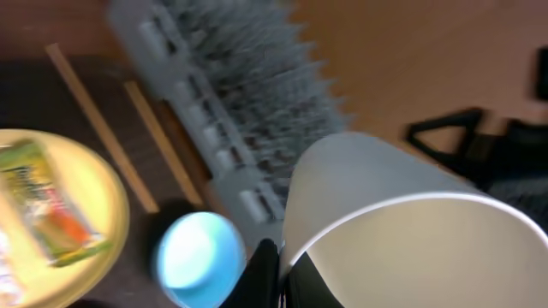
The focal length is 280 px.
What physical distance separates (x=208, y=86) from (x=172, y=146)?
112 millimetres

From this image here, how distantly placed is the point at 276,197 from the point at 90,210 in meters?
0.234

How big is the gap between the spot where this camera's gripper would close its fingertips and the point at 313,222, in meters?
0.026

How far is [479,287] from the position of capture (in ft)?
0.341

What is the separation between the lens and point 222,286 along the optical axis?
1.242 ft

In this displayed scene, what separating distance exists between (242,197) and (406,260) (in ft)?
1.070

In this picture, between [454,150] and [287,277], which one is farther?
[454,150]

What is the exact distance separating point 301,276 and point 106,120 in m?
0.387

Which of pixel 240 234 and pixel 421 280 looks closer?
pixel 421 280

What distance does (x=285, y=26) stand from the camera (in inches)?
28.58

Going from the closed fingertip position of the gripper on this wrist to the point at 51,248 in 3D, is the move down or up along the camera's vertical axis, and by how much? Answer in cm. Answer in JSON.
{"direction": "down", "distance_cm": 6.3}

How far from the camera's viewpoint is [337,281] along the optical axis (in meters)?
0.129

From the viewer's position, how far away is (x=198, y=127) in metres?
0.420

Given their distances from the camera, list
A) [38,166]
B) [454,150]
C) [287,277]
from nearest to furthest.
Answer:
[287,277]
[454,150]
[38,166]

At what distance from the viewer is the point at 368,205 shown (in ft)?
0.227

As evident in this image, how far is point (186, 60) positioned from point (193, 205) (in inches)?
8.31

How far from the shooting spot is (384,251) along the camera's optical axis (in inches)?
5.11

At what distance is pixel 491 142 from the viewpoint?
9.99 inches

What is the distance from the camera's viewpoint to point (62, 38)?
0.363 meters

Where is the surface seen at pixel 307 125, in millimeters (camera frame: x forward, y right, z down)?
(706, 80, -73)

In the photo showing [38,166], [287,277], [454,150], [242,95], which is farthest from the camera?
[242,95]

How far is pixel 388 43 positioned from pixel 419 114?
214 millimetres

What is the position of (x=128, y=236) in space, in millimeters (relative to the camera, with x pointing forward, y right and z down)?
(342, -183, 102)

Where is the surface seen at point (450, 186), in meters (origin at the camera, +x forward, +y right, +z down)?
(0.071, 0.045, 0.008)

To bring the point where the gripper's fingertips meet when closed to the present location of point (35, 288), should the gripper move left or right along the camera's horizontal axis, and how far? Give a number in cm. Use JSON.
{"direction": "left", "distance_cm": 23.2}

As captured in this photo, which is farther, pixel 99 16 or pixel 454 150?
pixel 99 16

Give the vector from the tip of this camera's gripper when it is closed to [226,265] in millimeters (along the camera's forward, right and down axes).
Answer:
(305, -71, 127)
